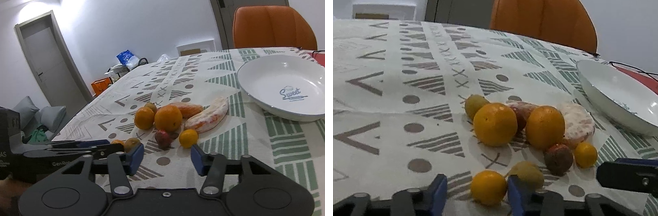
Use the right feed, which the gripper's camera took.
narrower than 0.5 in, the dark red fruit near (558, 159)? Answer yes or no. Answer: No
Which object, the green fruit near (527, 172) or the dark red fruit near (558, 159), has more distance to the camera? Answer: The dark red fruit
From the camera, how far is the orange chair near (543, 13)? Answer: 83.3 cm
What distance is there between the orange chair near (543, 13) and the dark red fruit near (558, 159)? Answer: 79.5 cm
